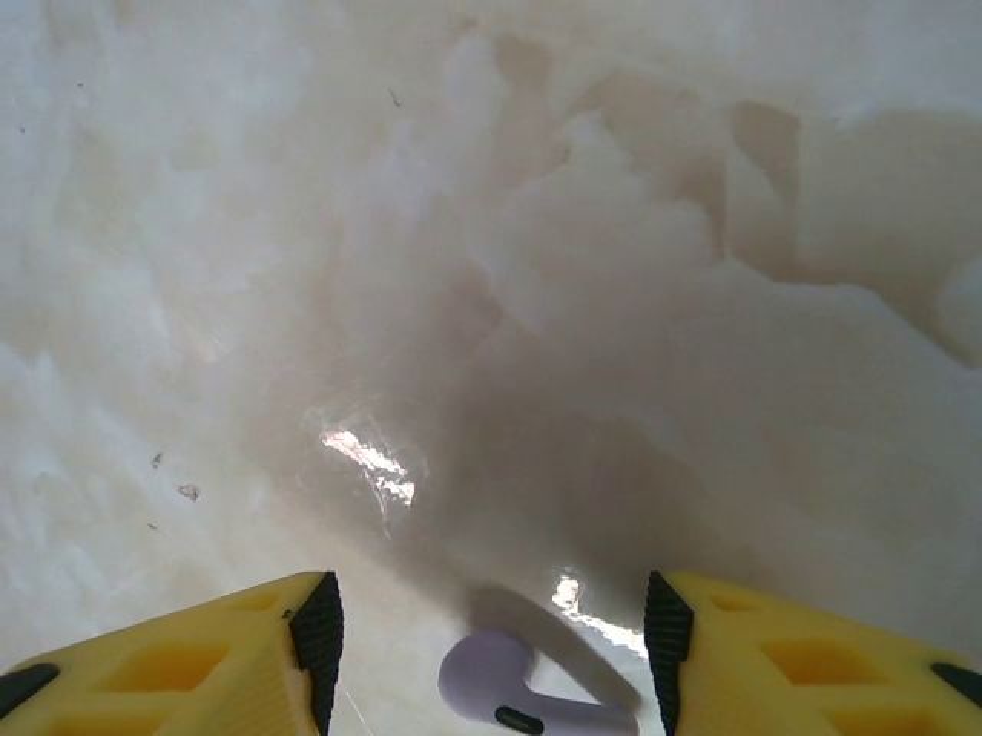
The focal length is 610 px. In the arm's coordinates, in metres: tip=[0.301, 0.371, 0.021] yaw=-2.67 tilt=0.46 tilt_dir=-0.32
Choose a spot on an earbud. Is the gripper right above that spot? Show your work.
Earbud: pixel (485, 670)
Spot straight below the gripper: (514, 573)
Offset right in the picture ≈ -0.004 m
Offset up in the picture ≈ -0.015 m
Picture right, in the arm's axes = (cos(yaw), sin(yaw)) = (cos(-2.67), sin(-2.67)) = (-0.891, -0.454)
Picture up, in the arm's axes = (-sin(yaw), cos(yaw)) = (0.454, -0.891)
Move = offset right · picture right + offset up · picture up = -0.004 · (-0.891, -0.454) + (-0.015) · (0.454, -0.891) = (-0.003, 0.015) m
Target = tip + move = (0.301, 0.371) + (-0.003, 0.015) = (0.298, 0.386) m
Distance to move = √((-0.003)² + 0.015²) = 0.015 m
Lined up (within 0.02 m)? 0.015 < 0.02, so yes
